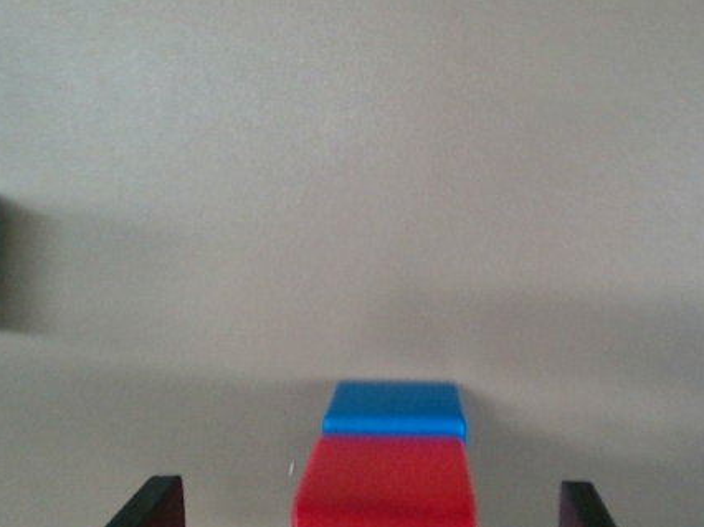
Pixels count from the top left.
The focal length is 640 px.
(1) Give the depth of the blue cube seen at x=395, y=410 relative to the camera.
Solution: It's roughly 230 mm from the lens.
(2) Give the depth of point x=379, y=30 relative to the camera.
Solution: It's roughly 254 mm from the lens.
(3) Give the depth of point x=61, y=403 relative to the camera.
Solution: It's roughly 285 mm from the lens.
(4) Give the depth of point x=111, y=367 relative to the camera.
Solution: It's roughly 281 mm from the lens.
(5) Give the depth of point x=633, y=222 relative to the camera.
Solution: It's roughly 250 mm from the lens.
(6) Give the depth of point x=666, y=22 relative to the camera.
Solution: It's roughly 241 mm from the lens.
